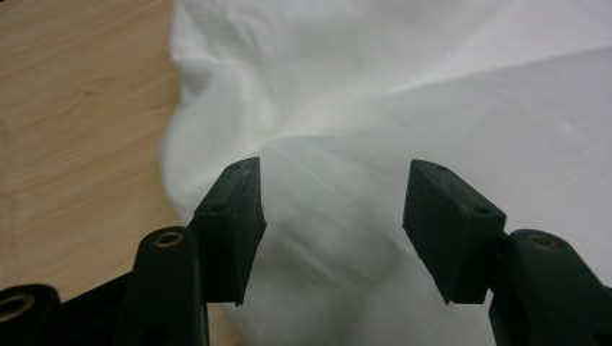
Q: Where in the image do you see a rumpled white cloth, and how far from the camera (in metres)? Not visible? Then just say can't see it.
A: (433,87), 0.183 m
